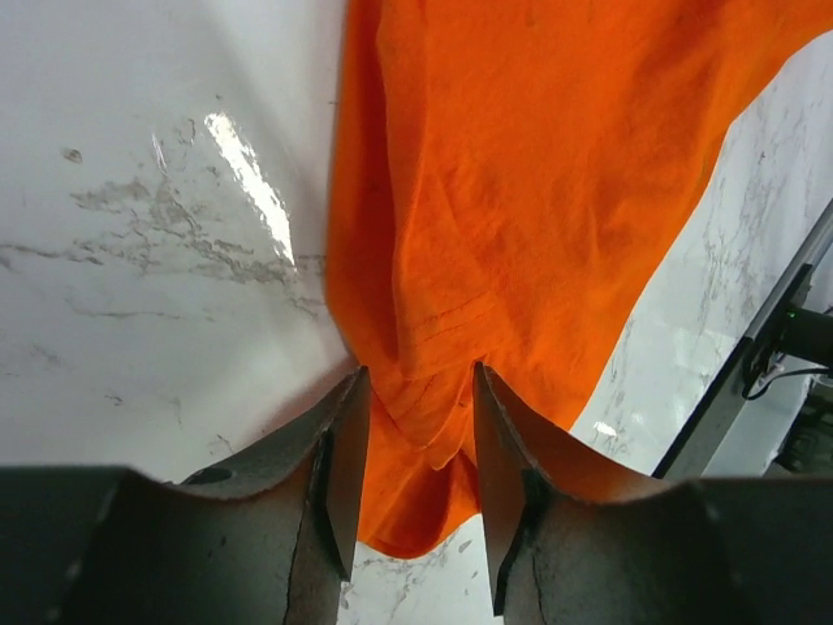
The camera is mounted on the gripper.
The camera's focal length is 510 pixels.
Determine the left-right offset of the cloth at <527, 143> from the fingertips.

1.7 in right

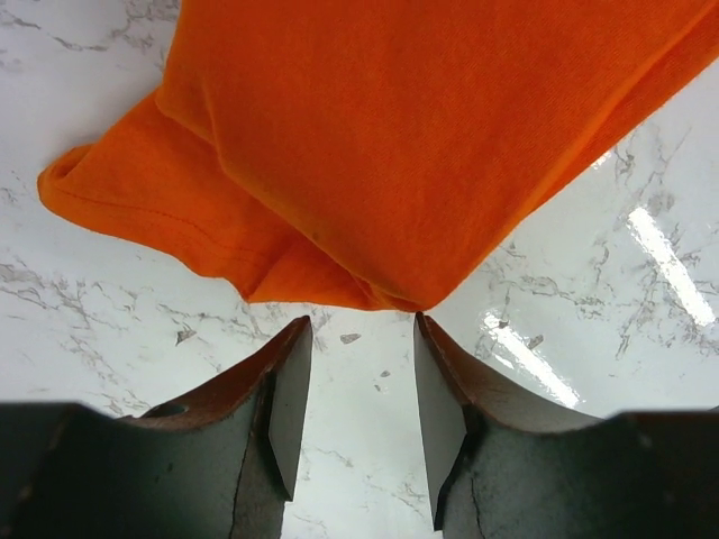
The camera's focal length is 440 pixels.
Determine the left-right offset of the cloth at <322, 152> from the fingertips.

0.4 in left

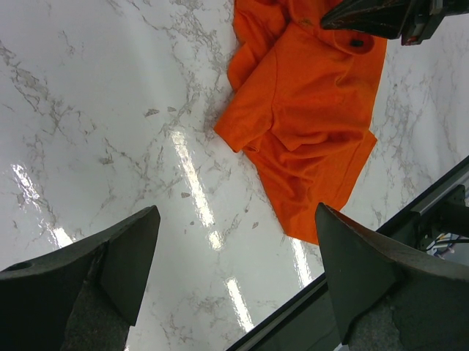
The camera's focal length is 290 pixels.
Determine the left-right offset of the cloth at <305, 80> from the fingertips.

3.2 in right

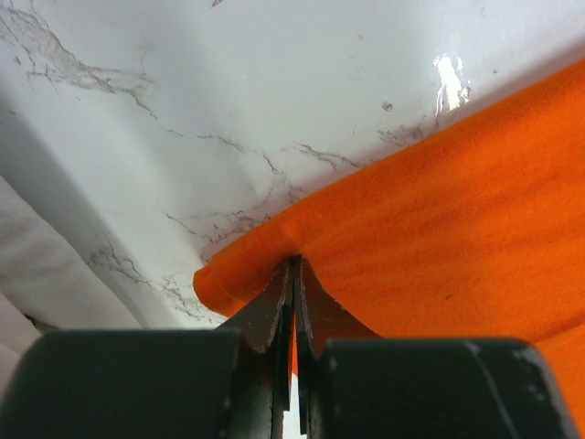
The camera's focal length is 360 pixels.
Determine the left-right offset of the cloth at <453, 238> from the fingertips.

2.6 in right

